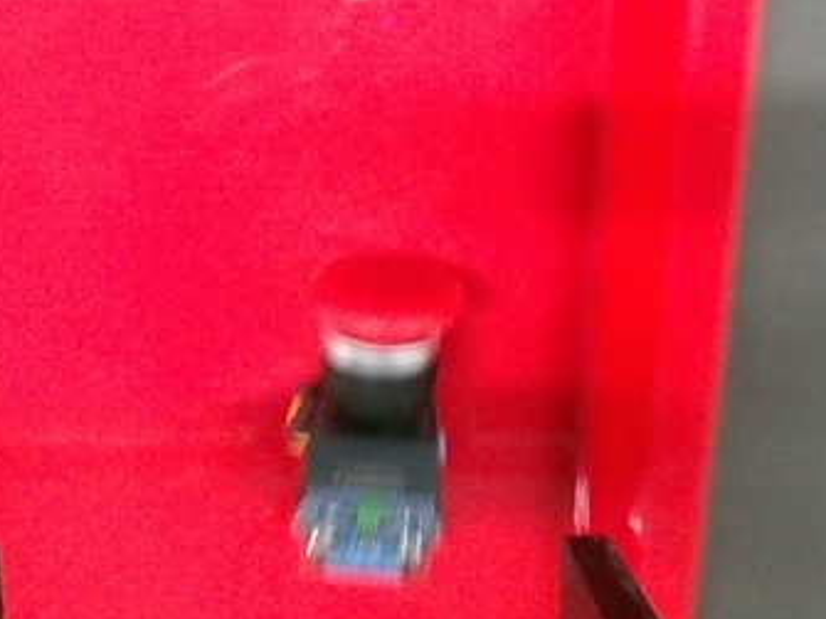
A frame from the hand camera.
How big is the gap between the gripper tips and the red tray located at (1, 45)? Approx. 15.1 centimeters
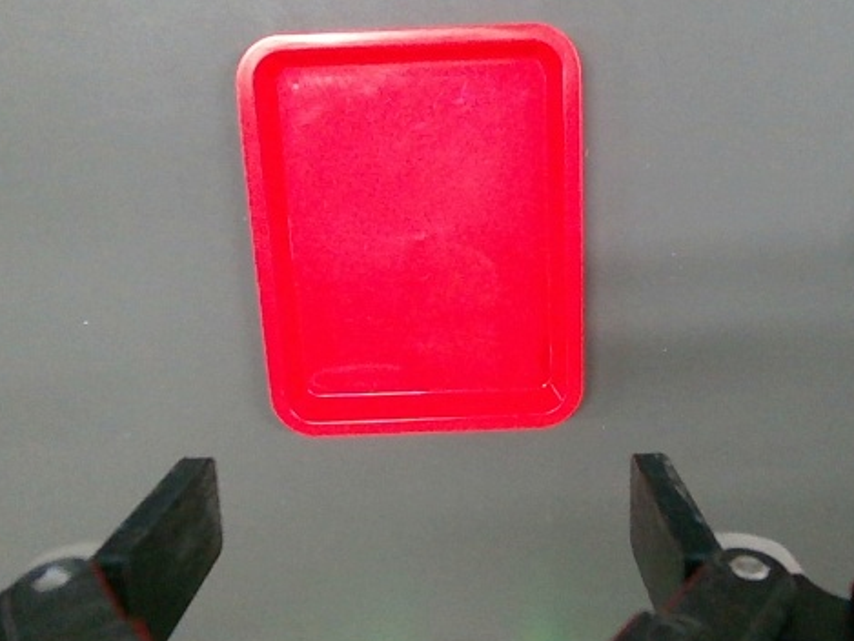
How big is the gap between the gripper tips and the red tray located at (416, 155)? Approx. 43.6 centimeters
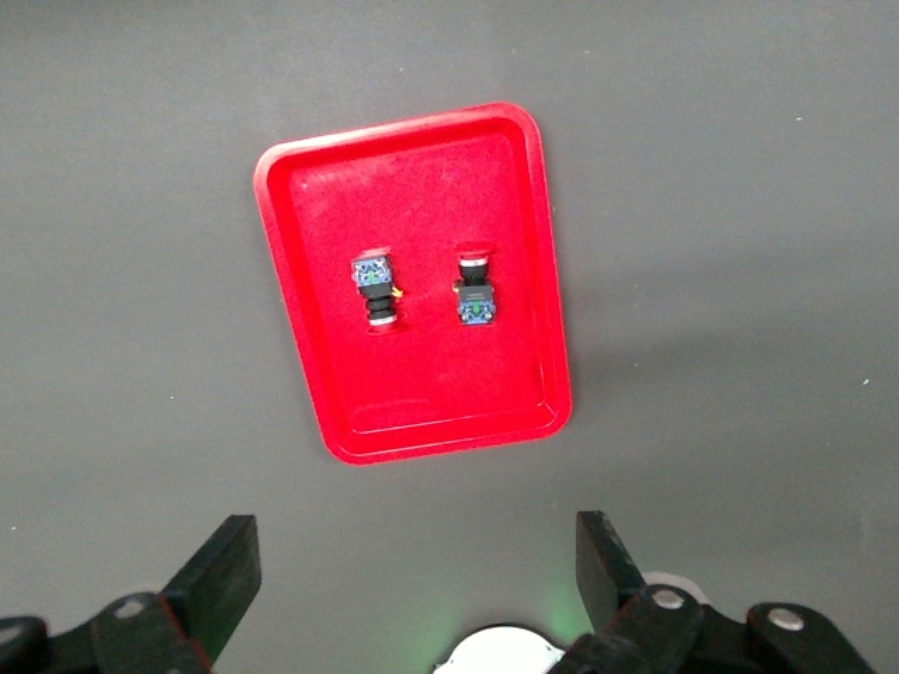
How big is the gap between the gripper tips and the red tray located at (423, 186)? Approx. 41.7 centimeters
